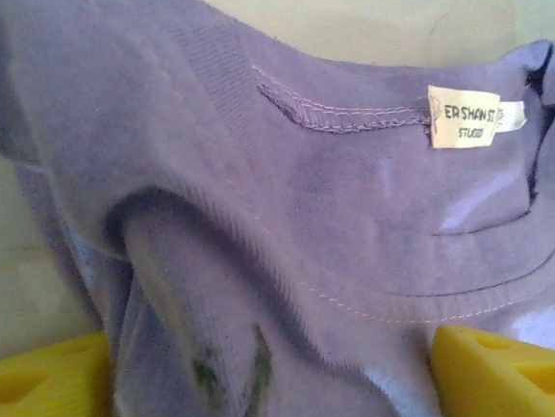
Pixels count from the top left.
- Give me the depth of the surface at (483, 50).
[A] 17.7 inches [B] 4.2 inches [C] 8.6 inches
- C
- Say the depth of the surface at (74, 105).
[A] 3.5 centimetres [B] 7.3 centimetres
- B
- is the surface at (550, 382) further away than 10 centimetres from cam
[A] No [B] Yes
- A
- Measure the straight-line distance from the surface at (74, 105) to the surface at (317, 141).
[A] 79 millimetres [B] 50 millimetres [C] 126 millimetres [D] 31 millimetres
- A
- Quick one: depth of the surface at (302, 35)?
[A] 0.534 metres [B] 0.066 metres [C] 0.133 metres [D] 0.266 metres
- C
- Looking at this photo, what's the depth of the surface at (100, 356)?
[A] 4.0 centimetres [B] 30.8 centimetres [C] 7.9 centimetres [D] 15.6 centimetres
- C
